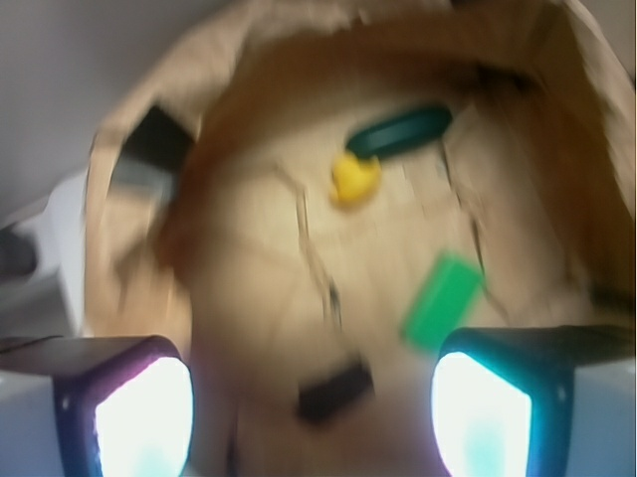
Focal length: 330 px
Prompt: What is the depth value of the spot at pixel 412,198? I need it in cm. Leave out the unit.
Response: 22.5

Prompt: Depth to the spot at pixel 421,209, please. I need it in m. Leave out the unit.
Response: 0.224

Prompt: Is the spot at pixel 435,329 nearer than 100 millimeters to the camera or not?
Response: No

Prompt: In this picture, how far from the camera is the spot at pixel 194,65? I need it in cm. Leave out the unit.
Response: 13.9

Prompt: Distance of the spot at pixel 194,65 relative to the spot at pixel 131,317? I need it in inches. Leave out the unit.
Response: 4.3

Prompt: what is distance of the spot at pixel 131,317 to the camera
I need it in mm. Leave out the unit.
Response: 121

